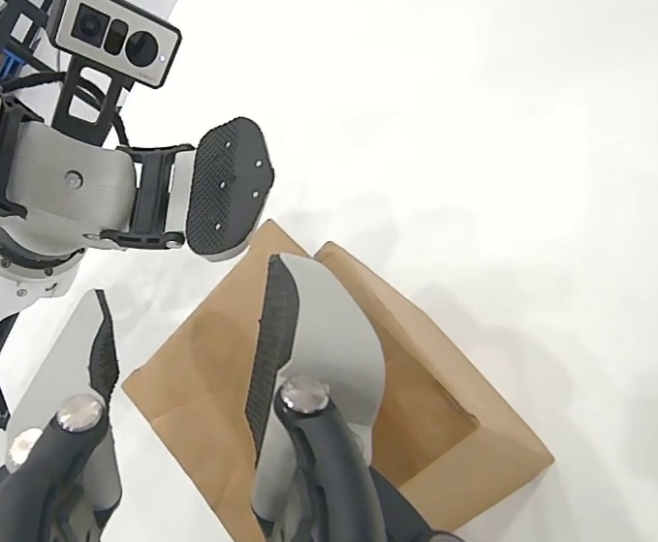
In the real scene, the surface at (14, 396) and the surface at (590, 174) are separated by 51.7 centimetres, point to point.
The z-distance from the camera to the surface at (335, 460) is 7.6 centimetres.
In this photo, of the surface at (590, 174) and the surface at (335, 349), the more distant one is the surface at (590, 174).
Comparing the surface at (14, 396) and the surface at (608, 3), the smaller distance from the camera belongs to the surface at (608, 3).
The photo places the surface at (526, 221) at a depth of 22.9 centimetres.
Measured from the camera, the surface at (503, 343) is 21.7 centimetres away.
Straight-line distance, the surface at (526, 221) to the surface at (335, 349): 16.0 centimetres.
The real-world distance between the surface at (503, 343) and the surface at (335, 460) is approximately 15.7 centimetres.
